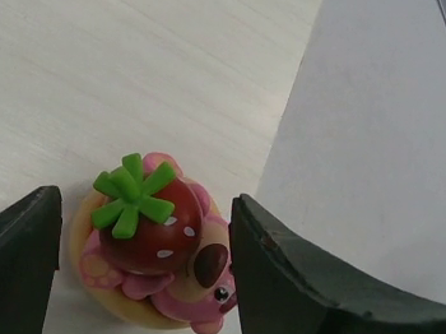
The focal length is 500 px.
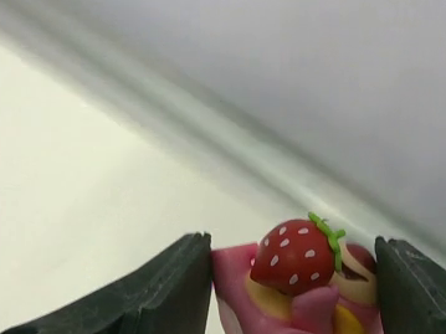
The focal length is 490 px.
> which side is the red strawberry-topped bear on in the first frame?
Left
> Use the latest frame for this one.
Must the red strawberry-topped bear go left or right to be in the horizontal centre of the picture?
Left
